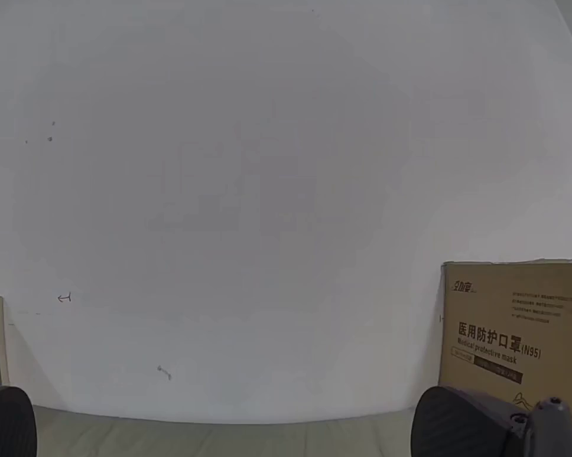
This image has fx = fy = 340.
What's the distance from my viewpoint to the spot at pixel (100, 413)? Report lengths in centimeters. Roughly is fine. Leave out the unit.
88
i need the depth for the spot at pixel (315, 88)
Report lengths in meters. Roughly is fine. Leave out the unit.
1.09
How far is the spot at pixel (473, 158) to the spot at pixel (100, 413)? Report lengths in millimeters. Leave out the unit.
1606
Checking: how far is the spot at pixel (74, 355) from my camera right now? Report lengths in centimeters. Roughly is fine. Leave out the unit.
88
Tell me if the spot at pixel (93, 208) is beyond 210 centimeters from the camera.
no
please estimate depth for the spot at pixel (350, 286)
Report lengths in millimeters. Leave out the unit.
1050
